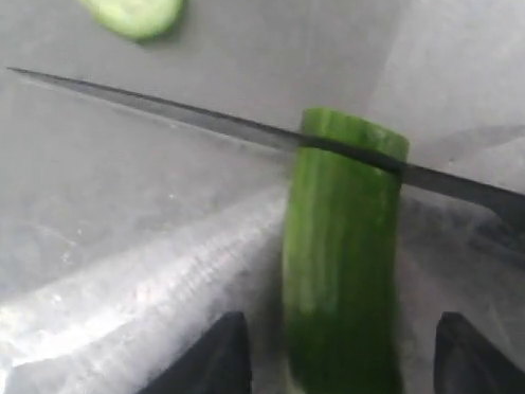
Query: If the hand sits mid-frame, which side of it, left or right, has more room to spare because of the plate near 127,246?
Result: Right.
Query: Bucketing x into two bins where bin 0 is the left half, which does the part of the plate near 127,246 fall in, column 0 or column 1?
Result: Column 0.
